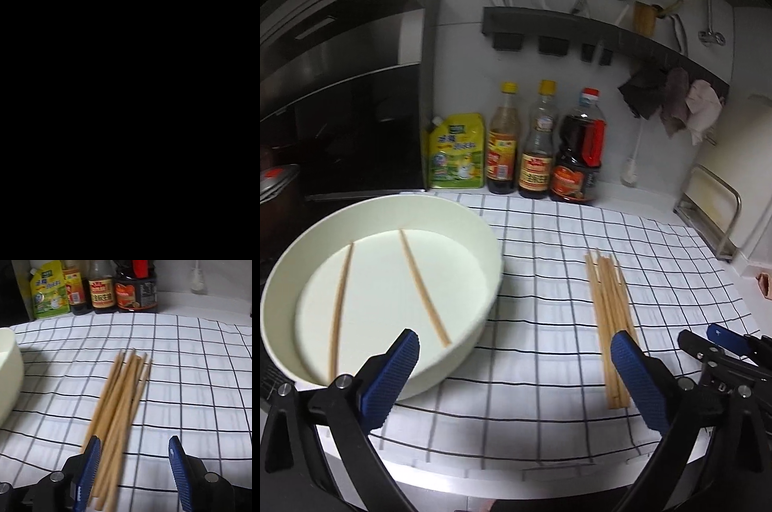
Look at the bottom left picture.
Straight-line distance, the surface at (55, 332) to the checked cloth located at (193, 374) (m)? Number only.
0.323

0.2 metres — is the surface at (36, 290) closer than that to the camera? Return a boolean.
False

Is distance camera to the yellow pouch located at (47, 290) smaller than 1 metre? Return a boolean.
True

What distance separates the surface at (232, 282) from the camera (m)? Number only.
0.392

What's the depth of the checked cloth located at (193, 374) in this frame (m)? Number only.
0.277

